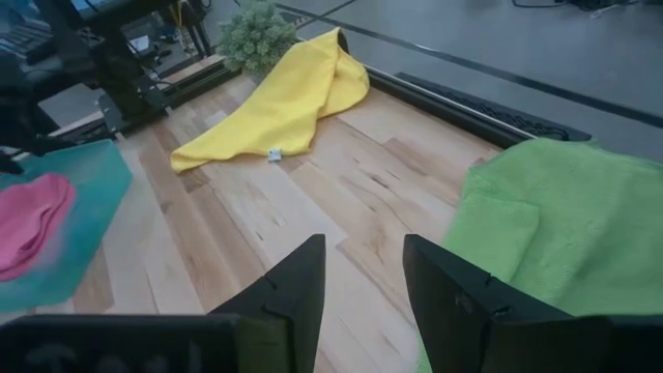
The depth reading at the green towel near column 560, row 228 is 32.1 centimeters.
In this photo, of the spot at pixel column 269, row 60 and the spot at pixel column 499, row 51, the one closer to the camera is the spot at pixel column 269, row 60.
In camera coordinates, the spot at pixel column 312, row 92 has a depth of 57.8 centimeters.
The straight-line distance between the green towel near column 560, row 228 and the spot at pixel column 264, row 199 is 34.3 centimeters.
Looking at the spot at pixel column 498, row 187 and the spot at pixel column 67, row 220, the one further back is the spot at pixel column 67, row 220.
